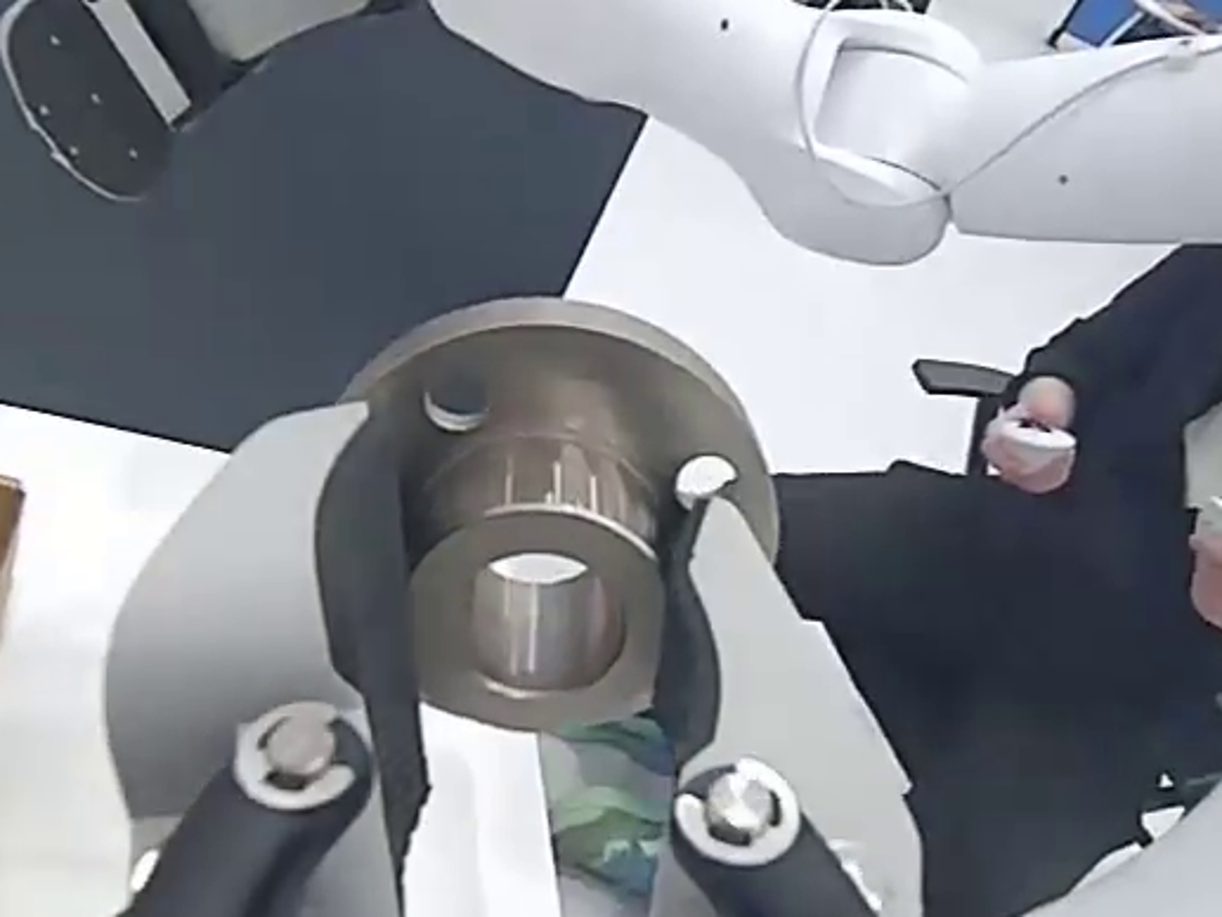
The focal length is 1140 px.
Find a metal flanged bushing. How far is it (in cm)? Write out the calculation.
Pixel: (544, 424)
Edges: (528, 300), (625, 711)
Apparent size = sqrt((625 - 528)^2 + (711 - 300)^2) = 422 px
True size: about 5.0 cm
Depth = focal length * true size / apparent size = 1140 * 5.0 / 422 = 13.5 cm
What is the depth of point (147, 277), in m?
1.268
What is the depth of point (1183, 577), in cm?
110.0
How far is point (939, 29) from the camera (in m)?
0.568
